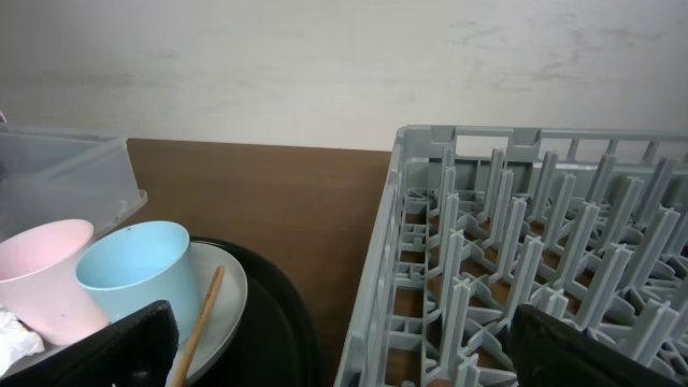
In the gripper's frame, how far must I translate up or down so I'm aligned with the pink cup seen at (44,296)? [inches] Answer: Down by 3.9 in
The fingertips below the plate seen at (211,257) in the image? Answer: Yes
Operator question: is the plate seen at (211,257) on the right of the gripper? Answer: No
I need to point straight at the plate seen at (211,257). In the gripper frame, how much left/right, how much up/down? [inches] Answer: Left by 5.4 in, down by 5.5 in
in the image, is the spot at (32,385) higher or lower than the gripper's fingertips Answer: Lower
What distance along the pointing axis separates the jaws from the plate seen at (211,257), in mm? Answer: Approximately 228 mm
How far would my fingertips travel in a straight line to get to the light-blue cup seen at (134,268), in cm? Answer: Approximately 25.0 cm
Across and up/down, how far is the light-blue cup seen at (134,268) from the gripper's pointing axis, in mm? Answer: Left by 167 mm, down by 100 mm
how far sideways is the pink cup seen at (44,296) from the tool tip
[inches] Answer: Left by 8.4 in
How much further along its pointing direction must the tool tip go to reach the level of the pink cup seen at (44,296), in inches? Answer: Approximately 4.8 in
